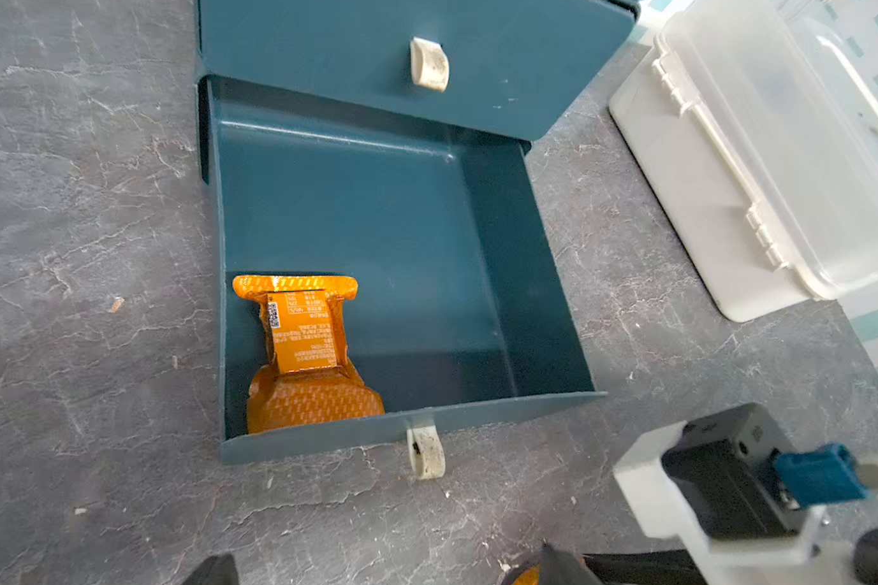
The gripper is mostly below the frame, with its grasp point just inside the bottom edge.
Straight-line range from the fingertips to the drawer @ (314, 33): 0.188 m.
